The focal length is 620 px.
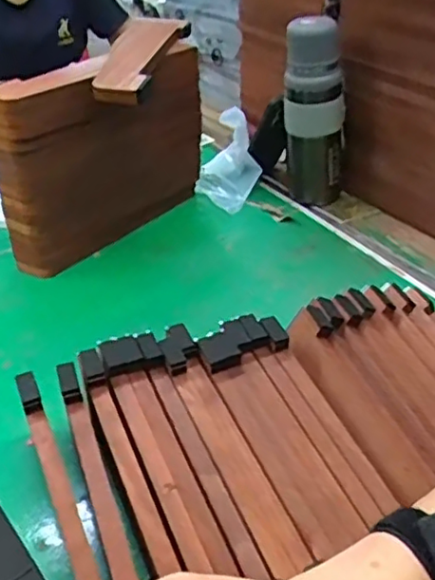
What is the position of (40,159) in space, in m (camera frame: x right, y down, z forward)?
(-0.209, -0.153, 0.743)

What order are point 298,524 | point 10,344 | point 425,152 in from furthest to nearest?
1. point 425,152
2. point 10,344
3. point 298,524

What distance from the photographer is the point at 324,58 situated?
0.834 meters

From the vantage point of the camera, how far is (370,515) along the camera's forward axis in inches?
17.07

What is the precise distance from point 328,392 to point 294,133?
0.484 metres

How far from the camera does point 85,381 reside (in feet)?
1.753

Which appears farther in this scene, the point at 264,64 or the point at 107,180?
the point at 264,64

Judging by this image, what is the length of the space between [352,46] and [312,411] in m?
0.621

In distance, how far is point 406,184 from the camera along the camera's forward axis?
83.9 cm

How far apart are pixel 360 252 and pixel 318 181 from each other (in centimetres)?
15.2

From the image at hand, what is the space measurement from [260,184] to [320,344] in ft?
1.638

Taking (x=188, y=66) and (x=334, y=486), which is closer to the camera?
(x=334, y=486)

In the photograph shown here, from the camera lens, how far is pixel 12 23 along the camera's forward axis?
4.230 feet

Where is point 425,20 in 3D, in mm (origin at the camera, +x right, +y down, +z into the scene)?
(214, -276, 645)

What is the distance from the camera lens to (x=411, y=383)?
1.774ft

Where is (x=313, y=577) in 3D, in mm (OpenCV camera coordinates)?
(48, 144, 308)

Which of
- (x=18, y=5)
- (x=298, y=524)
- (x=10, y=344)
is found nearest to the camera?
(x=298, y=524)

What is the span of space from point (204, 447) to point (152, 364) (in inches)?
3.69

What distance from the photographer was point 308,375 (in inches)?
21.13

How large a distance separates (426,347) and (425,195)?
0.977ft

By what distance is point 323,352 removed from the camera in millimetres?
562

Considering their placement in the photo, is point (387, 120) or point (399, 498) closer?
point (399, 498)

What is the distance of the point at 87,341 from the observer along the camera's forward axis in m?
0.712
